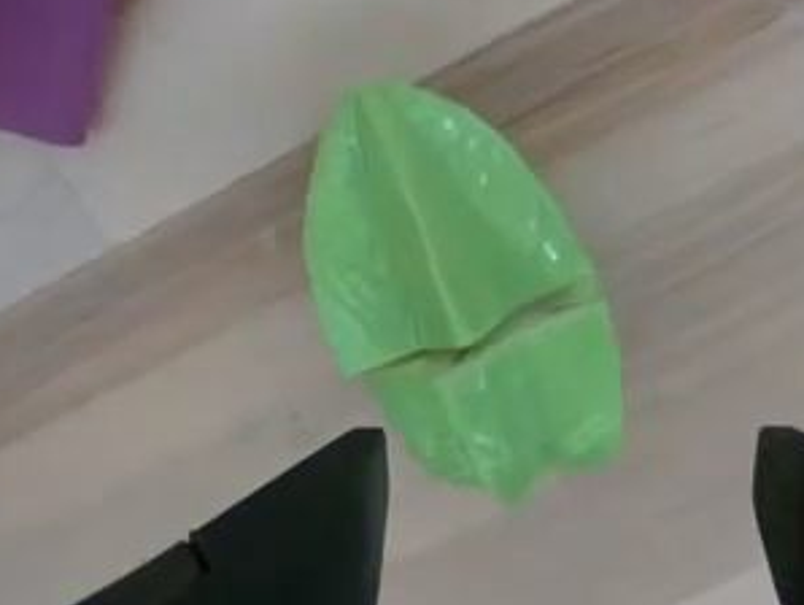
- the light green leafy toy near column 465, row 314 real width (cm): 4.5
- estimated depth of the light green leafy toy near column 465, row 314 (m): 0.142
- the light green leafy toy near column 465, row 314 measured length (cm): 7.1
